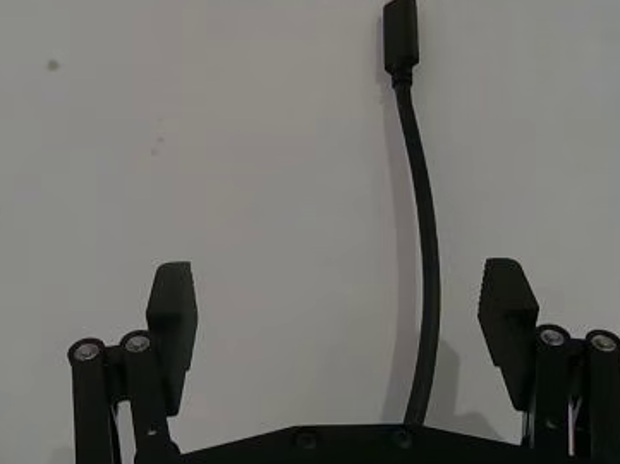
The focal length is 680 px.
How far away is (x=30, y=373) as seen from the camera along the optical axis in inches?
9.78

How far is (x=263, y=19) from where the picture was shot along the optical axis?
26.5 centimetres

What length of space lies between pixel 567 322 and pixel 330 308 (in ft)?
0.239

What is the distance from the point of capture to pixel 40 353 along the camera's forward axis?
250 millimetres

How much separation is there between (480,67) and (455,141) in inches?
1.14

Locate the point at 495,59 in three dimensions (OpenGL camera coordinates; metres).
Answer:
(0.064, 0.060, -0.232)

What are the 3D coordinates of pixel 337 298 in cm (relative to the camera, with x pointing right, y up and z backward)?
(0.9, -2.1, -22.3)

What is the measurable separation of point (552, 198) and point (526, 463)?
0.384 ft

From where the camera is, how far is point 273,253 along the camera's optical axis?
0.235 m

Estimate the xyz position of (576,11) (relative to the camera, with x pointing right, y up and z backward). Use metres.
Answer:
(0.092, 0.077, -0.230)

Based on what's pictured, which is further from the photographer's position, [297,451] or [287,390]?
[287,390]

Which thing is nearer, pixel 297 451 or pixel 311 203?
pixel 297 451

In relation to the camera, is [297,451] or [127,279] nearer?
[297,451]

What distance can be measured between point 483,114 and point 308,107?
0.063 m

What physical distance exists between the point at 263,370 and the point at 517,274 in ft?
0.303

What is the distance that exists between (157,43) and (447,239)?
0.476 ft

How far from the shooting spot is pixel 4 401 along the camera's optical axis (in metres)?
0.247

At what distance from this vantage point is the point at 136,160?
10.32 inches

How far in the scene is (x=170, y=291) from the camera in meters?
0.166

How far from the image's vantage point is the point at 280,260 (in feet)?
0.764

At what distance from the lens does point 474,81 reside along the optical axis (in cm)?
23.1
